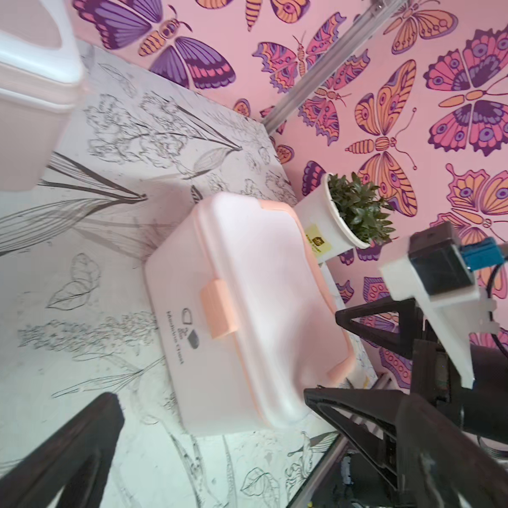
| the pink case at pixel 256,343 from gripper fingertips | 14 centimeters |
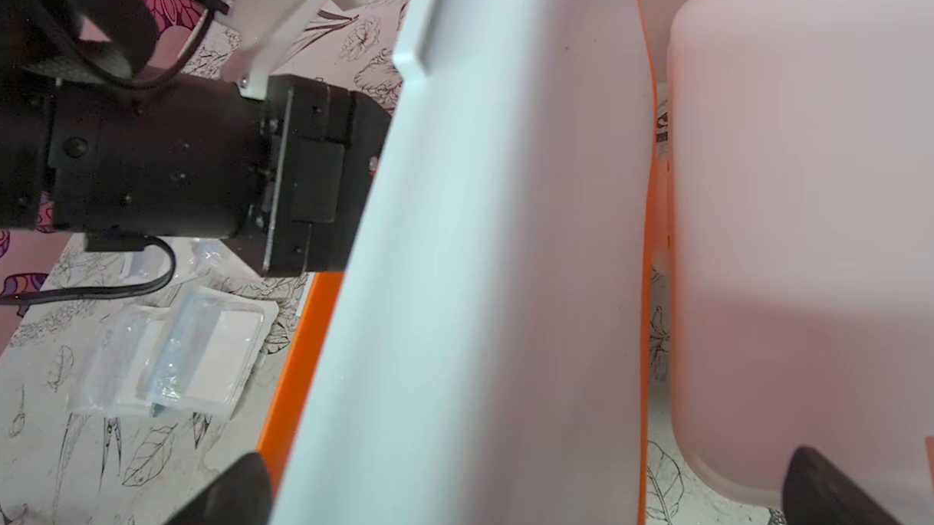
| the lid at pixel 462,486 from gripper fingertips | 3 centimeters |
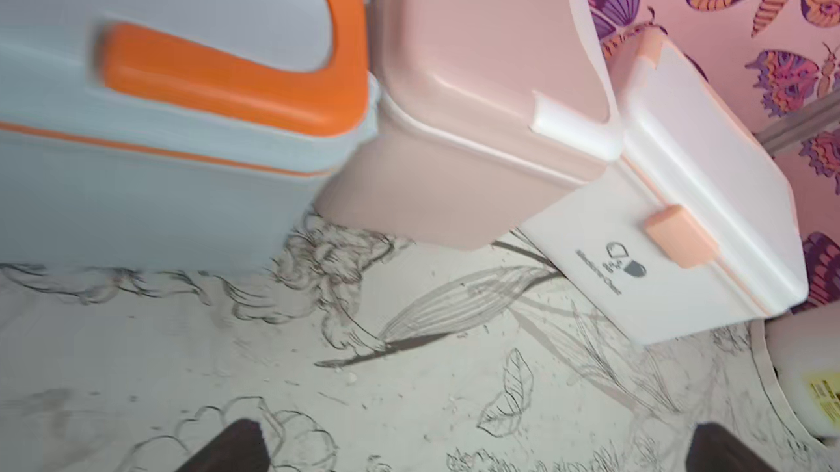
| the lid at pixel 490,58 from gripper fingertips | 17 centimeters |
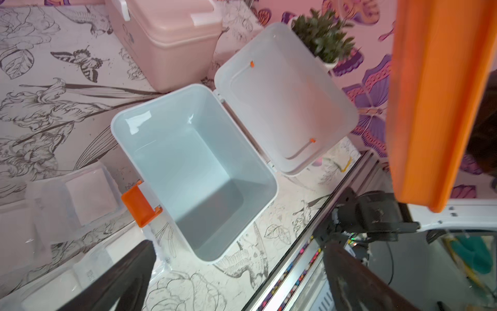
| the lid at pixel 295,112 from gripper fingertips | 27 centimeters |
